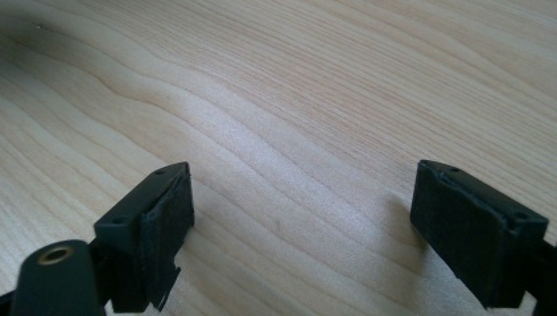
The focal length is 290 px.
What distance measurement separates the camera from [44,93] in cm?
13.0

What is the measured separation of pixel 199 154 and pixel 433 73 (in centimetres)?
11.6

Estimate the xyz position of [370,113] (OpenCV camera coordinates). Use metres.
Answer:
(0.040, -0.020, 0.126)

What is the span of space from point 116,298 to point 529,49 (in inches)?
8.02

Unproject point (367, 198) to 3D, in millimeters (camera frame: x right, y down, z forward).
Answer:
(33, 15, 107)

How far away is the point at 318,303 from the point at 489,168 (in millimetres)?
86

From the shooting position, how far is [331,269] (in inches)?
3.76

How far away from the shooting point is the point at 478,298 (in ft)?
0.214

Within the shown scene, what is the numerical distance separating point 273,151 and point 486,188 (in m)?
0.071

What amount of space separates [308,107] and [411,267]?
74 millimetres

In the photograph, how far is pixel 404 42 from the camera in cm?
14.8

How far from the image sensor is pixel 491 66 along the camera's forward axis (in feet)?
0.463

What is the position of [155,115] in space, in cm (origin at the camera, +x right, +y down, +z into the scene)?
(-5.4, -1.8, 12.4)

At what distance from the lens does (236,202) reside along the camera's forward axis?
106mm

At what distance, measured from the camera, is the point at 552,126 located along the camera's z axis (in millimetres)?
125

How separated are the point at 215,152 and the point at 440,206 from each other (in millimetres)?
80

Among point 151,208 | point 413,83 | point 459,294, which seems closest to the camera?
point 151,208

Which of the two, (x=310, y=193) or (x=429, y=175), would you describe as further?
(x=310, y=193)

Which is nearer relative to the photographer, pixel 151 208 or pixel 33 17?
pixel 151 208

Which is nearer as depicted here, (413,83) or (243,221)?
(243,221)

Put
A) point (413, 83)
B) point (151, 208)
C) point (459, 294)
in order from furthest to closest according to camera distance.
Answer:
point (413, 83) > point (459, 294) > point (151, 208)

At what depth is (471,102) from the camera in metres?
0.130

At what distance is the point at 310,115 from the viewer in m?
0.125
